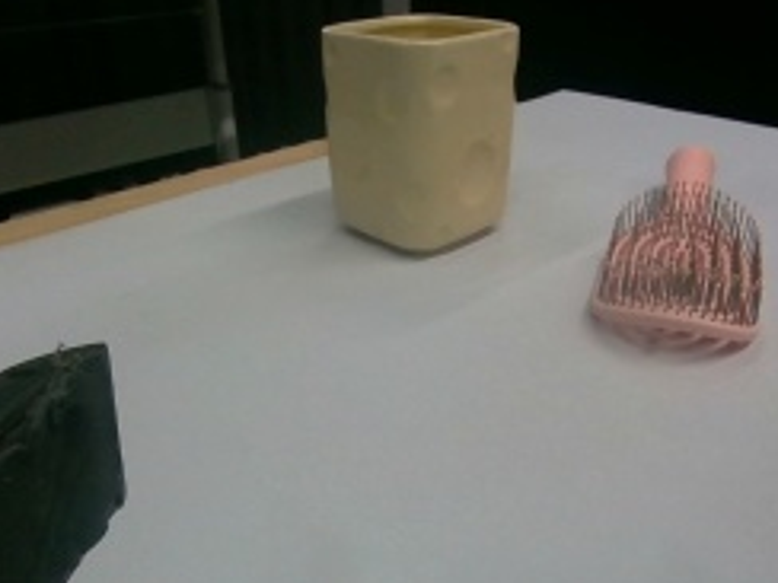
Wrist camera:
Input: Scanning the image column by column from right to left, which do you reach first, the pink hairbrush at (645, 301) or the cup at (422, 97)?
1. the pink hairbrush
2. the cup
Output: 1
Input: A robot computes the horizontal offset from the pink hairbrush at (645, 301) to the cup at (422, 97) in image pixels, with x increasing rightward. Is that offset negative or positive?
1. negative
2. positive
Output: 1
